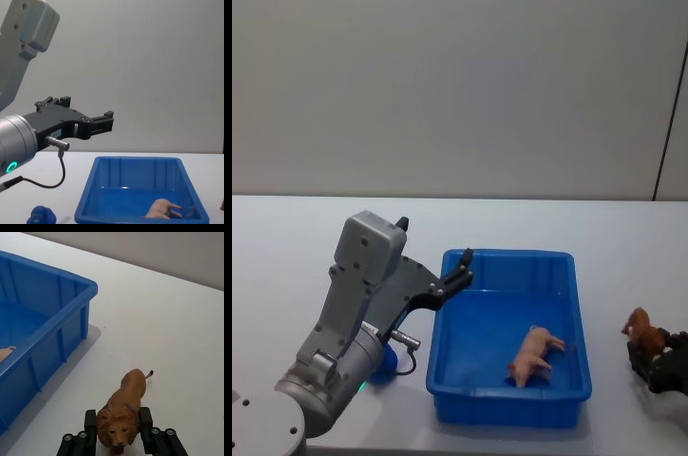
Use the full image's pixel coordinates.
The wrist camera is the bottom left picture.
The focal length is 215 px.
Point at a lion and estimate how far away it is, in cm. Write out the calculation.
Position in the image: (120, 413)
Edge pixels: (101, 408), (138, 416)
Span in the image = √((138 − 101)² + (416 − 408)²) = 38 px
Physical span ≈ 2.8 cm
Depth = focal length × physical span / span in the image = 215 × 2.8 / 38 = 15.8 cm
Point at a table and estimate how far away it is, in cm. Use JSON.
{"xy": [211, 350], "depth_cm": 29.5}
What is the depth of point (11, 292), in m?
0.302
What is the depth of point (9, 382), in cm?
16.7
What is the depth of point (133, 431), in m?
0.154
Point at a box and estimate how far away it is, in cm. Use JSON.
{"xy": [37, 264], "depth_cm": 25.7}
